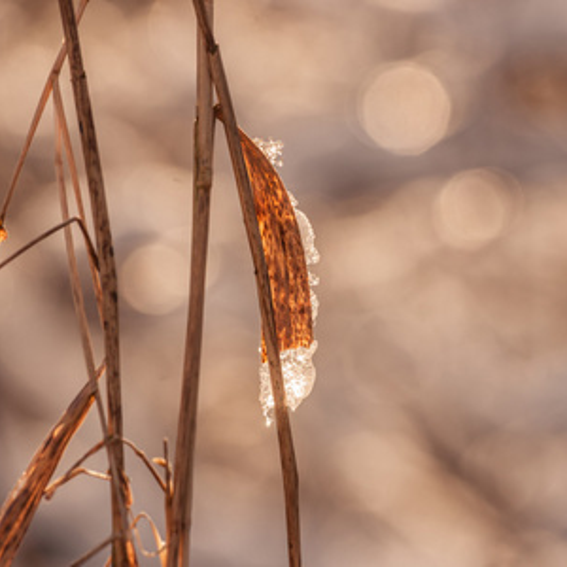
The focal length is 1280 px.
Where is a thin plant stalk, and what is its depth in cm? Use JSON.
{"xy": [70, 244], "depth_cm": 26.3}
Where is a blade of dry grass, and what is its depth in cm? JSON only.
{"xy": [21, 252], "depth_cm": 22.9}
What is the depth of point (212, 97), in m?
0.24
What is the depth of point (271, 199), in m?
0.27
